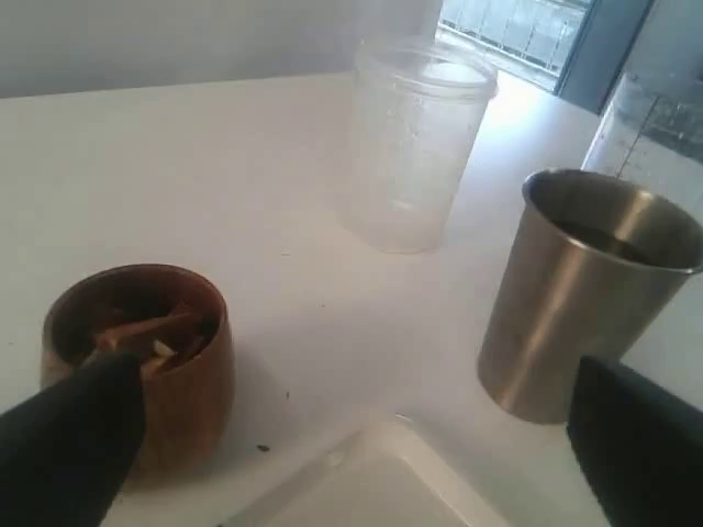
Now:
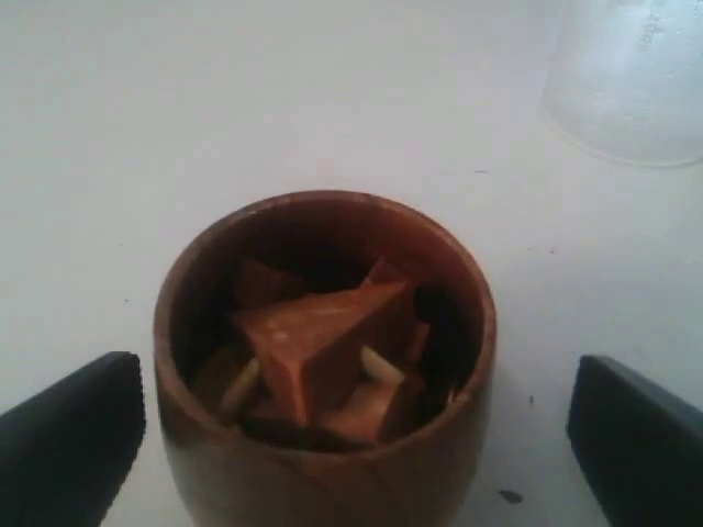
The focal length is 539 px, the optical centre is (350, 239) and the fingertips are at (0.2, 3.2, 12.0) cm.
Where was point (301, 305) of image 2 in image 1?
[127, 323]
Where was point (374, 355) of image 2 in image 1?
[160, 343]
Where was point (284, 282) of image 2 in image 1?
[121, 315]
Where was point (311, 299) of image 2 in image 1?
[134, 322]
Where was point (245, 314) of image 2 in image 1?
[94, 329]
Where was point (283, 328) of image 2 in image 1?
[113, 328]
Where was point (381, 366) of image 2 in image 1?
[163, 348]
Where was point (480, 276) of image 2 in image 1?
[224, 303]
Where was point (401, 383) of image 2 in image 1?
[172, 355]
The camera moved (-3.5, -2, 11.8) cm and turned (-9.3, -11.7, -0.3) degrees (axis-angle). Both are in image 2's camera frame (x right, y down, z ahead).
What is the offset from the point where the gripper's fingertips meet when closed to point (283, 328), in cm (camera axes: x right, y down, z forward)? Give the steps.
Match in image 1: (113, 328)
Lens distortion: small
Corrected for the turn = (113, 328) rotated by (9.3, 11.7, 0.3) degrees = (237, 236)
Parallax in y = 236 - 328 = -92 px
Pixels from centre = 236 - 239 = -3 px
Depth = (focal length · move down - pixels from centre · move ahead) / parallax = (539 · (-2) - (-3) · 11.8) / (-92) = (-1078 - (-35.4)) / (-92) = -1042.6 / (-92) = 11.3 cm
Right of the camera = (x - centre x) · depth / focal length = (283 - 350) · 11.3 / 539 = -1.4 cm
Down from the camera = (y - centre y) · depth / focal length = (328 - 239) · 11.3 / 539 = 1.9 cm
From the fingertips = (right, down, depth) - fingertips = (-1.4, 1.9, 11.3) - (0.2, 3.2, 12.0) = (-1.6, -1.3, -0.7) cm
Would closing now pinch that exact spot? maybe
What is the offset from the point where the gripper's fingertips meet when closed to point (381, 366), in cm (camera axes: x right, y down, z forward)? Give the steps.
Match in image 1: (163, 348)
Lens distortion: small
Corrected for the turn = (163, 348) rotated by (9.3, 11.7, 0.3) degrees = (282, 255)
Parallax in y = 255 - 366 = -111 px
Pixels from centre = 255 - 239 = 16 px
Depth = (focal length · move down - pixels from centre · move ahead) / parallax = (539 · (-2) - 16 · 11.8) / (-111) = (-1078 - 188.8) / (-111) = -1266.8 / (-111) = 11.4 cm
Right of the camera = (x - centre x) · depth / focal length = (381 - 350) · 11.4 / 539 = 0.7 cm
Down from the camera = (y - centre y) · depth / focal length = (366 - 239) · 11.4 / 539 = 2.7 cm
From the fingertips = (right, down, depth) - fingertips = (0.7, 2.7, 11.4) - (0.2, 3.2, 12.0) = (0.5, -0.5, -0.6) cm
Would closing now pinch that exact spot? yes
